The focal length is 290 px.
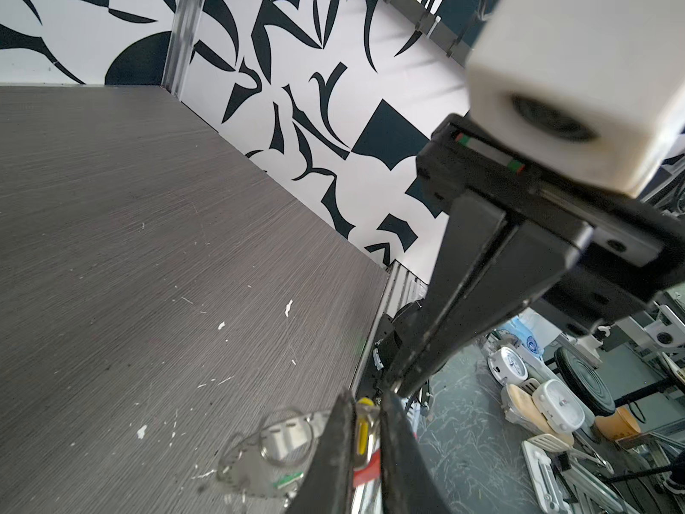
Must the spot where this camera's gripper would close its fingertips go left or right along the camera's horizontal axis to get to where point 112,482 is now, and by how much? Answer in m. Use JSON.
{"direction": "left", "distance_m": 0.210}

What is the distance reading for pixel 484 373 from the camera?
0.67m

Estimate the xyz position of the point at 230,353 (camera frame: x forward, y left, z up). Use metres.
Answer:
(0.404, 0.148, -0.120)

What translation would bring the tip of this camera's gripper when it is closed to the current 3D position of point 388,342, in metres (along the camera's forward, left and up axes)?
(0.396, -0.075, -0.088)

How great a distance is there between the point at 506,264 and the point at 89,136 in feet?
2.18

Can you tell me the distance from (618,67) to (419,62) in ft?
2.14

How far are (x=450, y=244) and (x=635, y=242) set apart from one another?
60mm

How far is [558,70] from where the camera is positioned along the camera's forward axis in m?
0.04

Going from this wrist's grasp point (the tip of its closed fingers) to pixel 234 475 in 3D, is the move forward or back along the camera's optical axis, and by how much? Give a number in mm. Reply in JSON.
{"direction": "forward", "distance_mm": 230}

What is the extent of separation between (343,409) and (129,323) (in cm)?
37.8

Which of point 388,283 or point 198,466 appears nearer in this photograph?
point 198,466

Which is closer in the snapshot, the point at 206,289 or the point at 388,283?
the point at 206,289

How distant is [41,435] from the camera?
279mm

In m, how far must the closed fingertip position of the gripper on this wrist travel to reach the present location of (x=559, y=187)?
0.10

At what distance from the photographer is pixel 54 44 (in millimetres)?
540

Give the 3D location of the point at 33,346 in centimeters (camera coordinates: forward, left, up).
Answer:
(31.2, 30.1, -8.1)

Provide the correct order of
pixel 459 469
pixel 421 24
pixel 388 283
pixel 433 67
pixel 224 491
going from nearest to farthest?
pixel 224 491 → pixel 459 469 → pixel 421 24 → pixel 433 67 → pixel 388 283

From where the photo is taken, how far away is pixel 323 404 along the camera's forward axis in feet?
1.40

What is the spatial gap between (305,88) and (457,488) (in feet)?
2.60

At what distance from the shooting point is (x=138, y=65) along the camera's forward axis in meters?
0.68

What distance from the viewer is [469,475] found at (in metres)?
0.47

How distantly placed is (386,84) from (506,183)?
0.61 metres

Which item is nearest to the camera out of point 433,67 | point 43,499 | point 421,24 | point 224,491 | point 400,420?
point 400,420

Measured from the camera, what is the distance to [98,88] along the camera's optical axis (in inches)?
23.73

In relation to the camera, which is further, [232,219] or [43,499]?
[232,219]

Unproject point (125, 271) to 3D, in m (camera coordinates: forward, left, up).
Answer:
(0.403, 0.282, -0.017)

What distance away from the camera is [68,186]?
1.435 ft
